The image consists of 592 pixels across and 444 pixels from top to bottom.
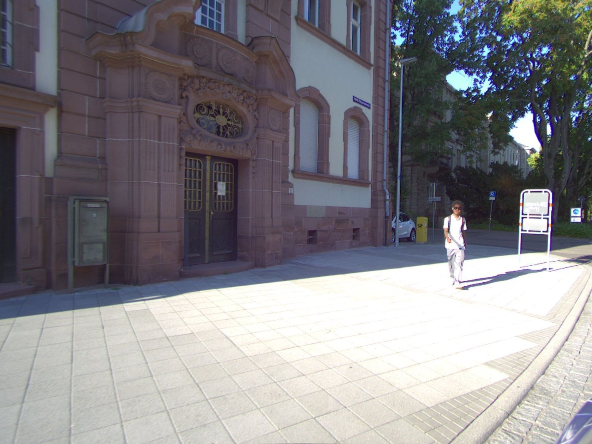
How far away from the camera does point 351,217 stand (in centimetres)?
1307

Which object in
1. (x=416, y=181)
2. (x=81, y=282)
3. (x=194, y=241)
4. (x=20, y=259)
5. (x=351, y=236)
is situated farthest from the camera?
(x=416, y=181)

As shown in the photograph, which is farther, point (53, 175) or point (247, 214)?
point (247, 214)

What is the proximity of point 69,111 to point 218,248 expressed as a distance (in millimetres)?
3843

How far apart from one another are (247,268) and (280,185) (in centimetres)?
271

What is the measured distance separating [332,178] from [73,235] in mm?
7939

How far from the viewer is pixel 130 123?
6.57 meters

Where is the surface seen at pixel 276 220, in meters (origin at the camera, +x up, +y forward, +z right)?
(0.04, 9.08, -0.47)

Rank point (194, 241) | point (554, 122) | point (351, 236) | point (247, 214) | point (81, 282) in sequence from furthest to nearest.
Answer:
point (554, 122)
point (351, 236)
point (247, 214)
point (194, 241)
point (81, 282)

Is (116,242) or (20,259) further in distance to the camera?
(116,242)

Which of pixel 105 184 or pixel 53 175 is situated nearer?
pixel 53 175

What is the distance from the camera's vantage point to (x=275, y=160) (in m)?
9.01

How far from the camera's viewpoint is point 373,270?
28.5 feet

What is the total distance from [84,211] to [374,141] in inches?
429

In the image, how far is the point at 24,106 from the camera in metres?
5.73

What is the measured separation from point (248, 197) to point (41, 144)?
404 centimetres

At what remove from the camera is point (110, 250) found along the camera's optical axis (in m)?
6.58

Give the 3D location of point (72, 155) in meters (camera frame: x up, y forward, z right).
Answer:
(1.08, 6.27, -3.77)

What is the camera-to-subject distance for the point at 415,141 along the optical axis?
29453 mm

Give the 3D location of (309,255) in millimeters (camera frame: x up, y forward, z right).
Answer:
(-950, 10726, 392)

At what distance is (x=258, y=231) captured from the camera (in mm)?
8694

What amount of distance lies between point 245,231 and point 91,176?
11.2 ft

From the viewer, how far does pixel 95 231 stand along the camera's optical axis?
602 centimetres
